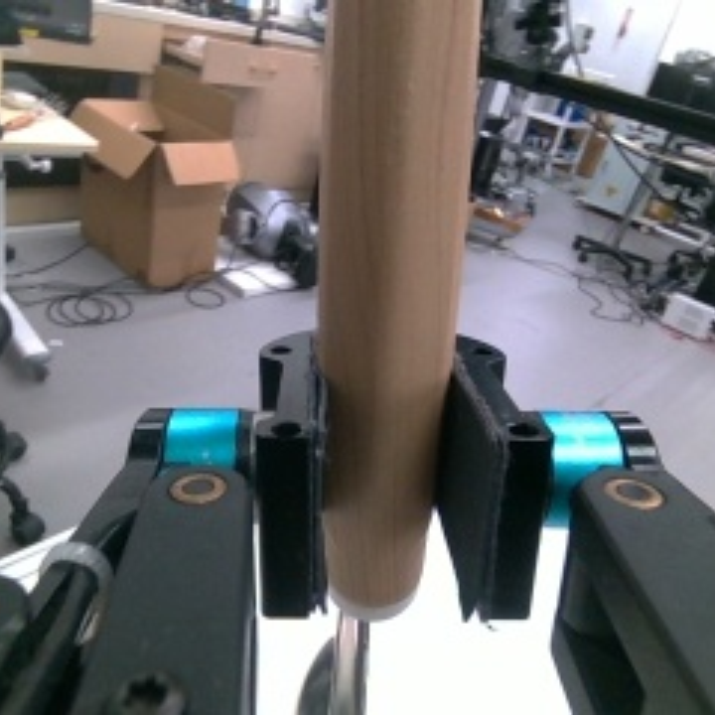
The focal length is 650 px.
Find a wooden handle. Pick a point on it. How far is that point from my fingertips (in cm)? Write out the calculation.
Where the fingertips would meet: pixel (368, 400), depth ≈ 11.4 cm
Wooden handle: pixel (403, 46), depth ≈ 7.5 cm
Ahead = object depth - fingertip depth = 7.5 - 11.4 = -3.9 cm
Right of the fingertips ≈ 0.1 cm
Down from the fingertips ≈ -4.4 cm
Distance = √(ahead² + right² + down²) = √((-3.9)² + 0.1² + (-4.4)²) = 5.9 cm
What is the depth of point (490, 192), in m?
4.282
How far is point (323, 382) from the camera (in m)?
0.094
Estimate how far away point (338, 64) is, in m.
0.081
